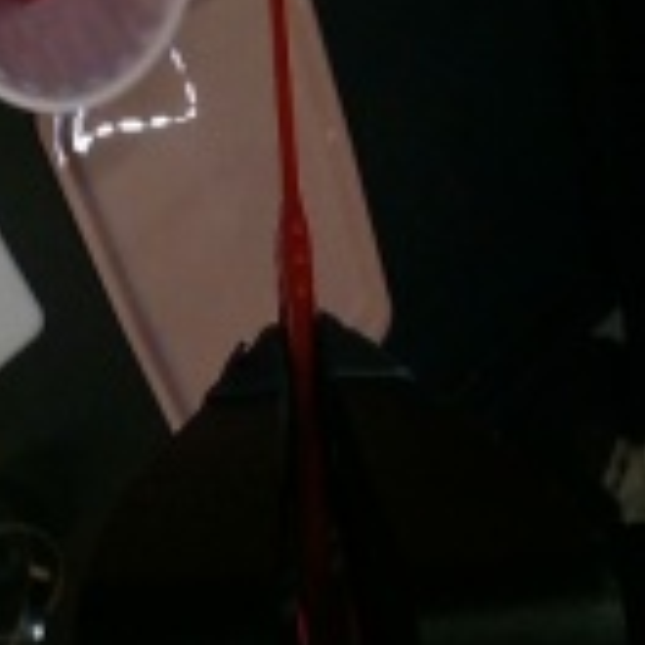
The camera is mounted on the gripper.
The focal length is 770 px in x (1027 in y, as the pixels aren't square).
From the viewpoint of this photo, the pink plate at (188, 236) is 42.5 cm away.
Point (486, 285) is at a depth of 55.8 cm.
A straight line from the pink plate at (188, 236) to point (207, 412) would be 32.9 cm long.
For point (290, 344) versus point (403, 359), closer to the camera is point (290, 344).
Going straight from point (388, 290) to point (61, 412) covers 21.7 cm.
